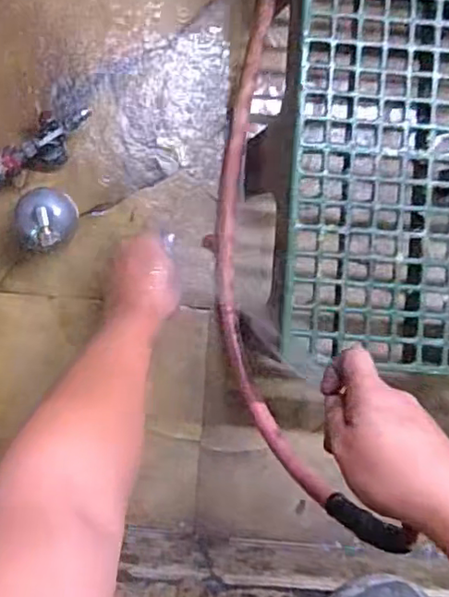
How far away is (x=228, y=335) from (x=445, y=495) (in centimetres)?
31.8

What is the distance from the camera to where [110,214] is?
666 millimetres

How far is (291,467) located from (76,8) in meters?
0.56

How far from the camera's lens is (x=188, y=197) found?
0.69 m

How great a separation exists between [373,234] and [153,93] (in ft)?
0.98

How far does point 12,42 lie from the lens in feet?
2.02

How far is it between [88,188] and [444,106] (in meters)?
0.37

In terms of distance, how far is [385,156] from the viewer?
581 millimetres

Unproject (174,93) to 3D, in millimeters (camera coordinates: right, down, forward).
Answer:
(-63, -248, 674)

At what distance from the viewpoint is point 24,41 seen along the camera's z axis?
619 millimetres

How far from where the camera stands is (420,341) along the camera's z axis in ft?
1.99

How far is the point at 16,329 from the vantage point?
0.65 metres

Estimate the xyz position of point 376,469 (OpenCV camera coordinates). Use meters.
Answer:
(0.093, 0.109, 0.425)

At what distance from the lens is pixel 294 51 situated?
56.5 cm

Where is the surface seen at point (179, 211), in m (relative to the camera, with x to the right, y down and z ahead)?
(-0.058, -0.107, 0.687)

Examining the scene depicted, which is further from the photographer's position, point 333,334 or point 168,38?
point 168,38

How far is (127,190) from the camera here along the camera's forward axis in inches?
26.34

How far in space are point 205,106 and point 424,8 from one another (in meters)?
0.24

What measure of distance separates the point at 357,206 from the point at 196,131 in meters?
0.22
